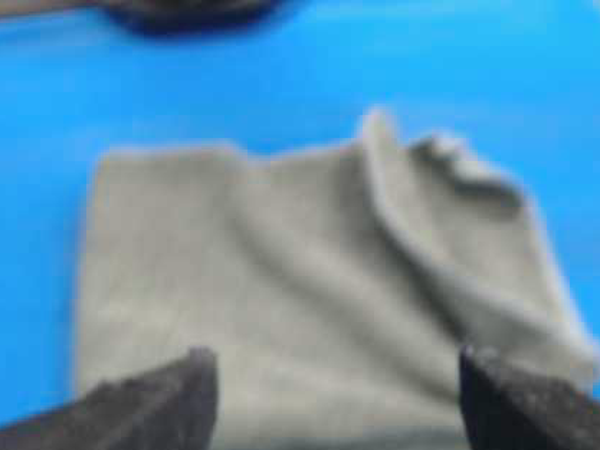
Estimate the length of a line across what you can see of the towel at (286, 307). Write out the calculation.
Physical size ~ 24.2 cm
Edge pixels: (75, 340), (557, 265)
Size in the image = sqrt((557 - 75)**2 + (340 - 265)**2) = 488 px
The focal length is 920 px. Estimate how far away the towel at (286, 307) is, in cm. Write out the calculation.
Depth = focal length * physical size / size in the image = 920 * 24.2 / 488 = 45.6 cm
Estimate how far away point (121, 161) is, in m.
0.531
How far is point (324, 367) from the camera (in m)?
0.423
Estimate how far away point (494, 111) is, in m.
0.598
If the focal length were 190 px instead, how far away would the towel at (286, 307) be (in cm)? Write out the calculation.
Depth = focal length * physical size / size in the image = 190 * 24.2 / 488 = 9.4 cm
